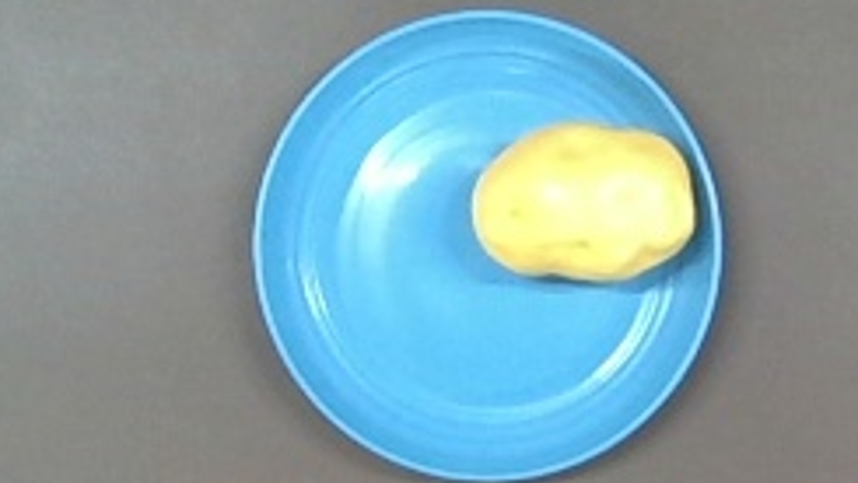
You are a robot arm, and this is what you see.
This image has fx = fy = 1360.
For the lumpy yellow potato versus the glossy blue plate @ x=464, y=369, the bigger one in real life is the glossy blue plate.
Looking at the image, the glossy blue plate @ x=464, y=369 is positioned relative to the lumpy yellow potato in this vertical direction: down.
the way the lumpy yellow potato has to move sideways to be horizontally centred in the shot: left.
